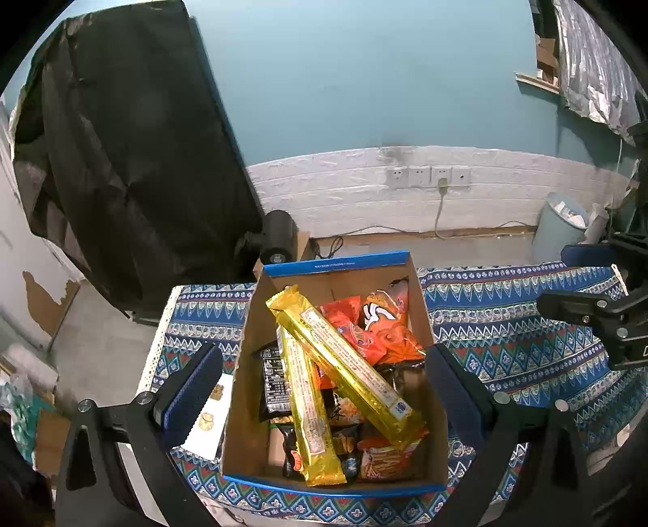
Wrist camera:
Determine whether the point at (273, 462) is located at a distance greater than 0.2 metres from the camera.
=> Yes
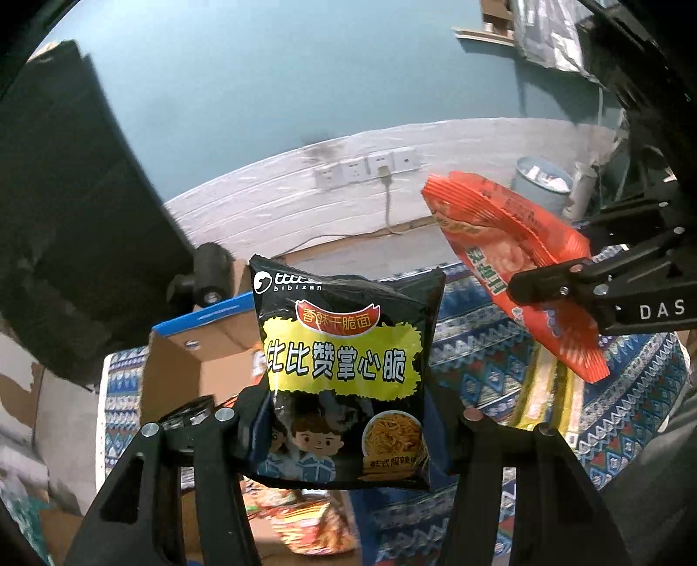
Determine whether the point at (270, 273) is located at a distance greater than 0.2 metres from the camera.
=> No
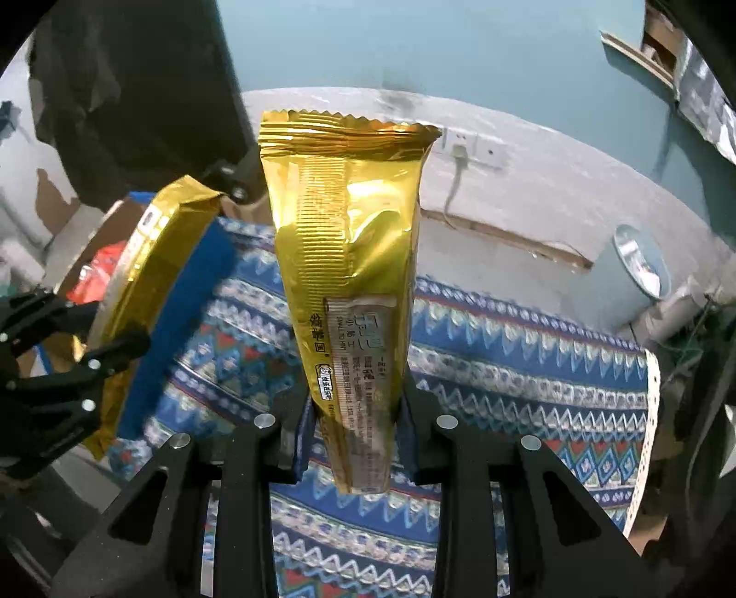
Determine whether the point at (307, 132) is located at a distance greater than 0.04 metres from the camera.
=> Yes
